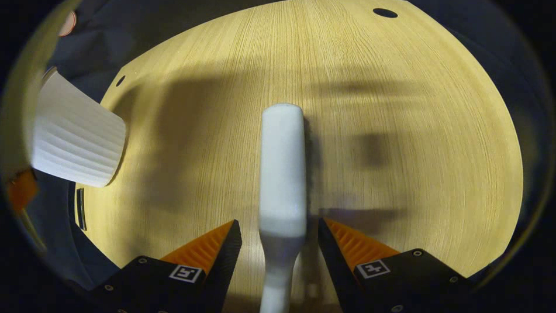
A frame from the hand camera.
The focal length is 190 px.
### Please tell me the depth of the broom at pixel [282, 175] as seen from the camera. Answer in cm.
Roughly 13.0 centimetres from the viewpoint.

### What depth does the camera see the wooden desktop at pixel [411, 122] at? Answer in cm.
Roughly 15.4 centimetres.

### What is the depth separation between the surface at [281, 238] and the surface at [180, 31], the farther of the two? Answer in cm.
About 23.1 centimetres further away.

### For this image, is the camera closer to the surface at [118, 194] or not, when compared with the surface at [224, 212]?
No

### depth from camera for the surface at [369, 205]
Answer in cm.
Approximately 14.7 centimetres.

### Which has the lower depth value, the surface at [207, 92] or the surface at [321, 160]?
The surface at [321, 160], by the look of it.

